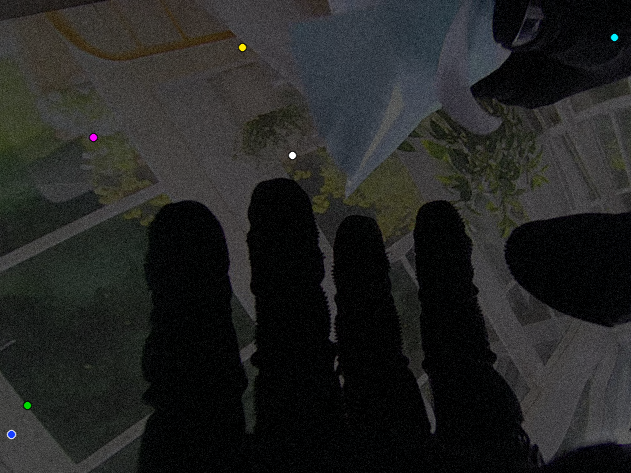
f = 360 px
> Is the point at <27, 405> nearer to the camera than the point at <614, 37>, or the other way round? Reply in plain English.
The point at <614, 37> is closer.
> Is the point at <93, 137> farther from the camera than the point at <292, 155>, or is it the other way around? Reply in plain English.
Looks like the point at <292, 155>.
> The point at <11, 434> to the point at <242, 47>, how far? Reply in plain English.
Around 48.4 centimeters, point to point.
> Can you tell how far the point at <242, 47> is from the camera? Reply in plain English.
I'd say 48.3 centimeters.
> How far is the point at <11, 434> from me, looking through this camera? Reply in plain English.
The depth is 37.3 centimeters.
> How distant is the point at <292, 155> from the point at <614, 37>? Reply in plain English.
Around 38.6 centimeters.
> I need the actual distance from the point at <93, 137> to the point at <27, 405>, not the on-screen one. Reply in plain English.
Somewhere around 26.9 centimeters.
